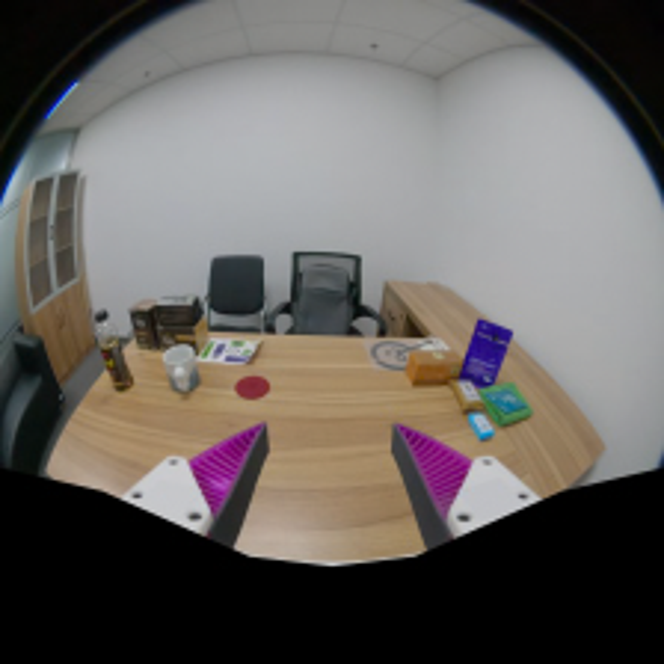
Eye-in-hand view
What depth would a depth sensor at the camera report for the wooden counter at x=327, y=446 (cm)?
Answer:
49.2
From where this photo was taken, how far away is the round red disc (cm)?
Answer:
63.3
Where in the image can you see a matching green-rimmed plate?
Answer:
Can't see any matching green-rimmed plate.
Find the small pale container. Give the pixel, then the depth in cm.
Answer:
x=182, y=369, 52.7 cm
